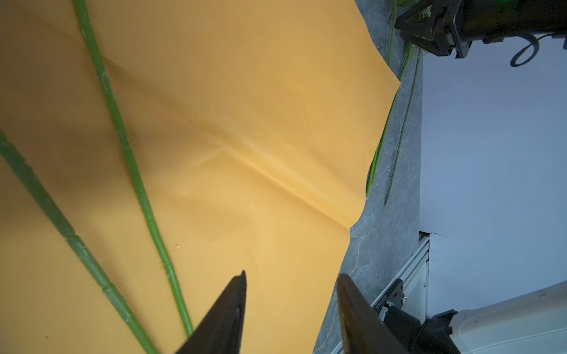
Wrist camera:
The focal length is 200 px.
sideways move needed to align with the paper at 255,89 (mm)? Tell me briefly. Roughly 29 mm left for the paper at 255,89.
Relative to the claw's center line in the wrist camera, how far up or down is the paper at 255,89 (mm)? Tell me briefly. Nudge it 70 mm up.
How far must the end effector move forward until its tips are level with the paper at 255,89 (mm)? Tell me briefly. It's 148 mm.
